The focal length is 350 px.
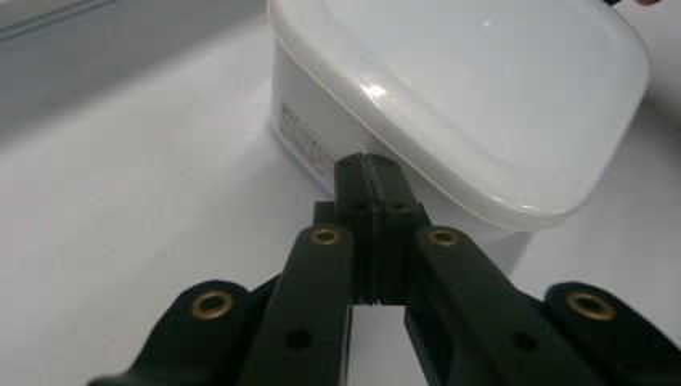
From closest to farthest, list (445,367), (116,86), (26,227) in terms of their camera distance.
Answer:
(445,367) → (26,227) → (116,86)

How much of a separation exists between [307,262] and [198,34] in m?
0.15

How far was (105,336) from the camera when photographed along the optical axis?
106 millimetres

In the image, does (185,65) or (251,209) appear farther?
(185,65)

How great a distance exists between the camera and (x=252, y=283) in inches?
4.85

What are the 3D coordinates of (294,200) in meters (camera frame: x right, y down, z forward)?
(-0.019, 0.003, 0.142)

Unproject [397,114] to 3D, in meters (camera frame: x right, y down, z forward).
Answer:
(0.015, -0.020, 0.091)

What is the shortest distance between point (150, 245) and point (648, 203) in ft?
0.83

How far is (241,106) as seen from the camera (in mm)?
155

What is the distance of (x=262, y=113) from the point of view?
0.514 ft

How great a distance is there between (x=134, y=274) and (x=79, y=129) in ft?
0.21

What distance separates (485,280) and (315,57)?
0.227ft

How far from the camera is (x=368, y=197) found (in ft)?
0.29

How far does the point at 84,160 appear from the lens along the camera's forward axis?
12.8 cm

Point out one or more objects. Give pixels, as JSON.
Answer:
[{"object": "small printed label", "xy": [310, 145]}, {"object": "lid", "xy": [482, 89]}]

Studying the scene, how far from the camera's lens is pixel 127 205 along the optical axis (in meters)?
0.12

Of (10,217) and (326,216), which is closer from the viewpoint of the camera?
(326,216)

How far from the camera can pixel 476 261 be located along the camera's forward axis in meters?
0.07
